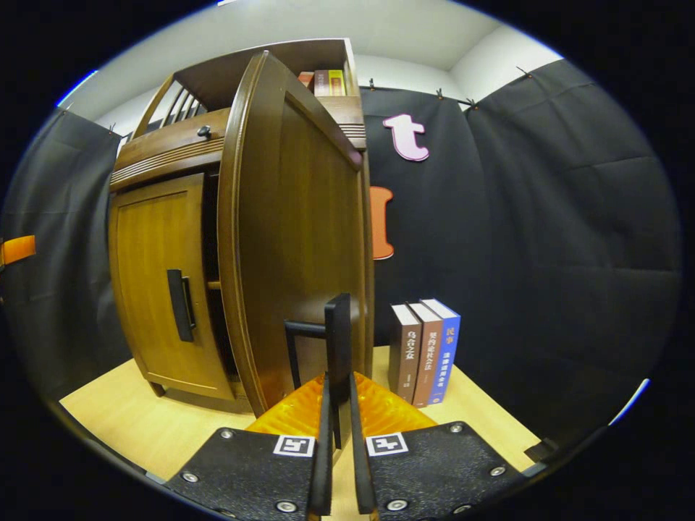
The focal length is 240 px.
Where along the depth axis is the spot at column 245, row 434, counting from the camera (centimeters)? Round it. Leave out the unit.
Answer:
6
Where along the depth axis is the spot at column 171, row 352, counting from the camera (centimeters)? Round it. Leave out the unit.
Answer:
36
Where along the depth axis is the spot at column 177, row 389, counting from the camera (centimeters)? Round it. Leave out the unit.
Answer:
46
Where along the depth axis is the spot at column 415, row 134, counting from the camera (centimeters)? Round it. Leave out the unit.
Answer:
91
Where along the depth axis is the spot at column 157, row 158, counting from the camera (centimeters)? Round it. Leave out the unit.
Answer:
31
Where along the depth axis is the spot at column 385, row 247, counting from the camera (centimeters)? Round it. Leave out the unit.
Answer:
92
